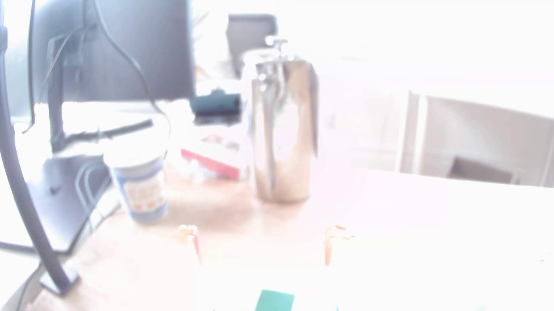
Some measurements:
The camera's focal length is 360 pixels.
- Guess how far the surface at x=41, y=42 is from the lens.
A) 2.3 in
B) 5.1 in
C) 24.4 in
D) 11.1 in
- C
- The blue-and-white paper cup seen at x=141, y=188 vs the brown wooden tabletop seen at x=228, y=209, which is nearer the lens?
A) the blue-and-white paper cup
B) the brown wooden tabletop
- A
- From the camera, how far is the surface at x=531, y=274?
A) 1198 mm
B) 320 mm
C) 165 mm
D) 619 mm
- B
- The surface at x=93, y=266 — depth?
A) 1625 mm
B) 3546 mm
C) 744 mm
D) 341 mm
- D
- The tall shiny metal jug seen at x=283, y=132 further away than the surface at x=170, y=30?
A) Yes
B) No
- B
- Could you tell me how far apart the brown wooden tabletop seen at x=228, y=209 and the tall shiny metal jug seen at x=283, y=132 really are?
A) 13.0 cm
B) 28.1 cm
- A
